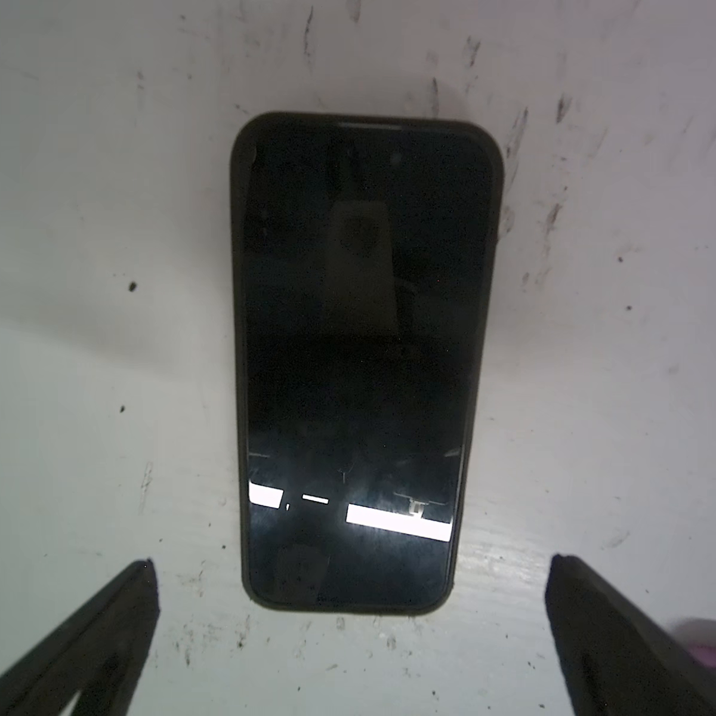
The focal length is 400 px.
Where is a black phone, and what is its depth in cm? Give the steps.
Position in the image: (365, 200)
Edge pixels: (345, 610), (369, 117)
Size in pixels = √((369 - 345)² + (610 - 117)²) = 494 px
Actual size ≈ 15.0 cm
Depth = focal length · actual size / size in pixels = 400 · 15.0 / 494 = 12.1 cm
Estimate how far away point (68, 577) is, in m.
0.150
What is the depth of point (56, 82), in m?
0.113
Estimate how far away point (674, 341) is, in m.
0.130
